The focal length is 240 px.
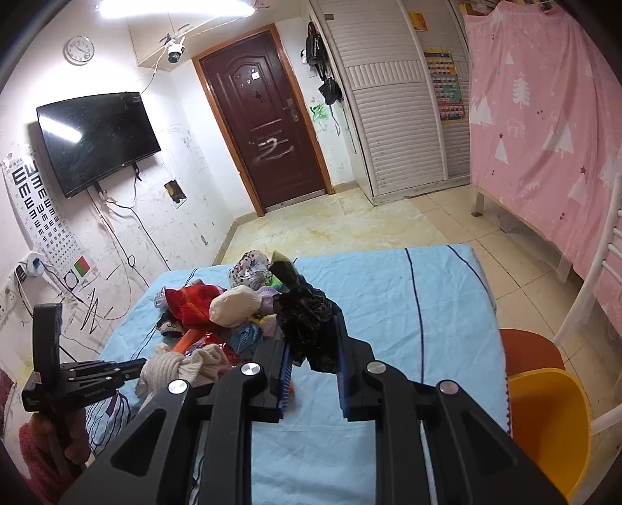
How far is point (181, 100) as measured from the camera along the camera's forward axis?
176.3cm

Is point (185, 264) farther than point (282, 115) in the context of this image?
No

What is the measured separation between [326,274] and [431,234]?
4.736ft

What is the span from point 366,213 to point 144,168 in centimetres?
178.4

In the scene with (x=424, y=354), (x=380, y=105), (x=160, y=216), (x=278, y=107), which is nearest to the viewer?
(x=424, y=354)

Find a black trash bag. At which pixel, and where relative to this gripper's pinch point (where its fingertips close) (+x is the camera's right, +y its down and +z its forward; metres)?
(307, 319), offset (-0.003, -0.012, -0.023)

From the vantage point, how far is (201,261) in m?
1.782

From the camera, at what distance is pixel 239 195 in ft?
8.237

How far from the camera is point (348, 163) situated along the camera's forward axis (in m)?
2.371

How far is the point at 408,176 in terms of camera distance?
187.7 centimetres

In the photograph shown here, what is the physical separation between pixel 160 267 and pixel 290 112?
1.878 metres

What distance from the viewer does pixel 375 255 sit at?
294mm

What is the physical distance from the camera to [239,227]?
2.617m

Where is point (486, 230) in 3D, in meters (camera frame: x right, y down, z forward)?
(1.210, -0.243, 1.321)

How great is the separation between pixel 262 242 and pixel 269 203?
713mm

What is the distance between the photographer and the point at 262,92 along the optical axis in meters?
1.897

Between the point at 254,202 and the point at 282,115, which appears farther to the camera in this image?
the point at 254,202

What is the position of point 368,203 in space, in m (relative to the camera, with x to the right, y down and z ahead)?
(0.517, -0.571, 2.117)
